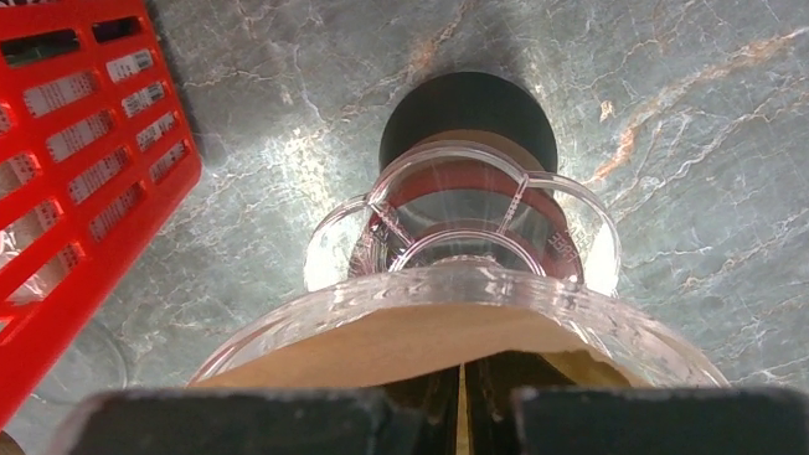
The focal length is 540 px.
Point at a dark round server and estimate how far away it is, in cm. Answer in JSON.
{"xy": [468, 104], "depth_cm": 24.2}
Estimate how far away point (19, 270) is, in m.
0.148
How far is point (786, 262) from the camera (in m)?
0.309
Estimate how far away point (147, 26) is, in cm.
23.8
